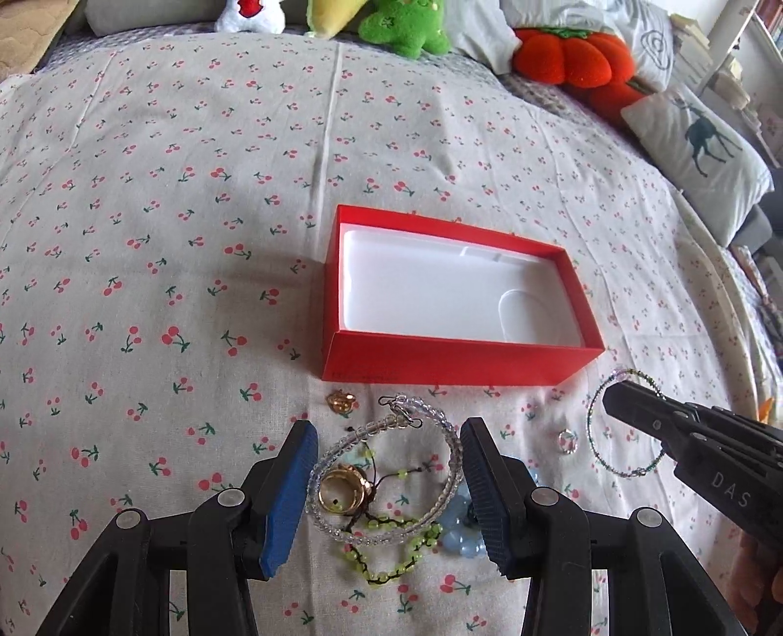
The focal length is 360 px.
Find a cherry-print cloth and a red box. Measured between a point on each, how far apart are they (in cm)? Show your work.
Cherry-print cloth: at (175, 179), depth ≈ 24.3 cm
Red box: at (447, 268), depth ≈ 24.2 cm
Gap in the image plane ≈ 23.2 cm
Depth gap = 24.3 − 24.2 = 0.1 cm
Total distance = √(gap in the image plane² + depth gap²) = √(23.2² + 0.1²) = 23.2 cm
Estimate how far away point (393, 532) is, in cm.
17.2
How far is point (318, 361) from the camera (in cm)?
21.7
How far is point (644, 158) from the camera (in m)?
0.610
